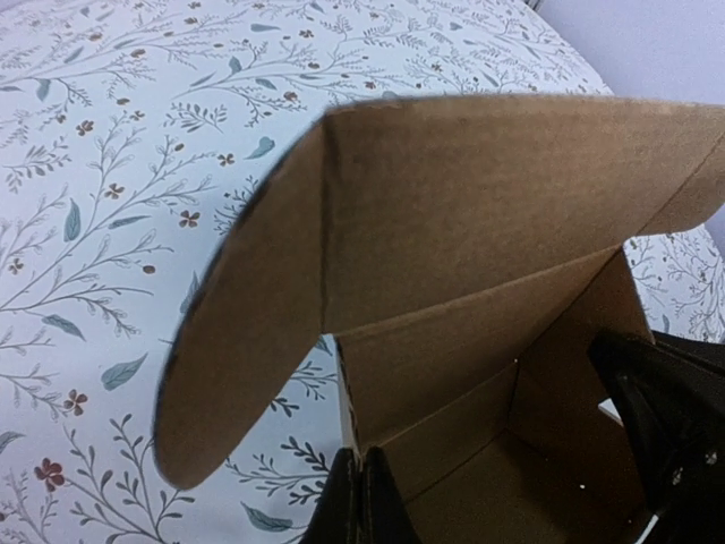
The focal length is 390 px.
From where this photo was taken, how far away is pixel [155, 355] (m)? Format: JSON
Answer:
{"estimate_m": 0.191}
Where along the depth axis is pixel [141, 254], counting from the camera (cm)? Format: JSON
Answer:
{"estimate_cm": 21.4}
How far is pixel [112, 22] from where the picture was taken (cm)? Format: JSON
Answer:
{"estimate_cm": 30.7}
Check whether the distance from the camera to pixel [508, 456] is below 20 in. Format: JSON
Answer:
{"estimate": true}
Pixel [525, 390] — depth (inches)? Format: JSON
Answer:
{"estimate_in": 6.9}
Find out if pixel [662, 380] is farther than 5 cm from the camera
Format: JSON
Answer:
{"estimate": true}
